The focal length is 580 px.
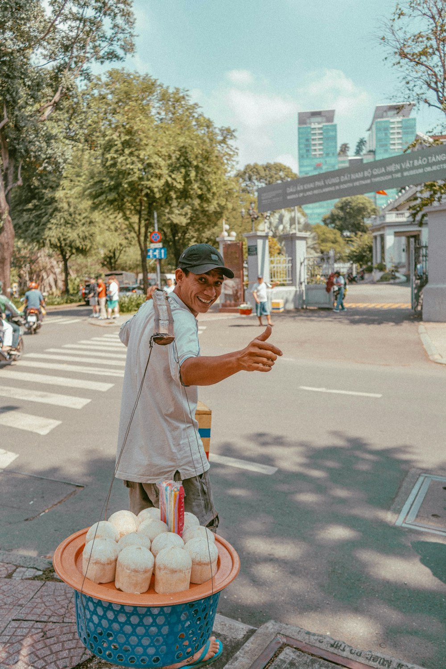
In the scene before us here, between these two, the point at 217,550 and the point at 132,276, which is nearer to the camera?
the point at 217,550

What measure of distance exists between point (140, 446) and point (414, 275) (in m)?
20.1

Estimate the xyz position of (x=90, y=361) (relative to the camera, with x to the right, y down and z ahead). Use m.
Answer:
(-2.86, 0.58, 12.44)

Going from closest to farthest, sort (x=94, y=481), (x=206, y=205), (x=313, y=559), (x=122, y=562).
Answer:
(x=122, y=562) < (x=313, y=559) < (x=94, y=481) < (x=206, y=205)

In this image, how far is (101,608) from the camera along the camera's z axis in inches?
78.6

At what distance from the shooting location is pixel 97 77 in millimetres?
25766

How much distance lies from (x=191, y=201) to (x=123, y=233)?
18668mm

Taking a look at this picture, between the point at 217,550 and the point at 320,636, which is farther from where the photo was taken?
the point at 320,636

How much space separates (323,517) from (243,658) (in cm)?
194

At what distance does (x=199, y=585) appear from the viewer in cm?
208

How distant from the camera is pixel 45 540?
14.1ft

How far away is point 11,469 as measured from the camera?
232 inches

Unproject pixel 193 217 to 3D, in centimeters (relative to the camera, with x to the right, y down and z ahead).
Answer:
(-186, -747, 3678)

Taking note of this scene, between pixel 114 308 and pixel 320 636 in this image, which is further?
pixel 114 308

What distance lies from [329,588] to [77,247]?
35.7 m

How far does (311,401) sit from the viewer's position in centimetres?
838

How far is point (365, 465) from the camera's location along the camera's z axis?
5.70 metres

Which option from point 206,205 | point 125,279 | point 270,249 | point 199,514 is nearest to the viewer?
point 199,514

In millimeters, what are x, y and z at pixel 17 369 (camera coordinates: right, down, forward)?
(-4165, 710, 11688)

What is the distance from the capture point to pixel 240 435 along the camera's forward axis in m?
6.81

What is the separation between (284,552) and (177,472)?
5.93ft

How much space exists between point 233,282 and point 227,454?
63.5ft

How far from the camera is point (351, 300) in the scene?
29266 mm
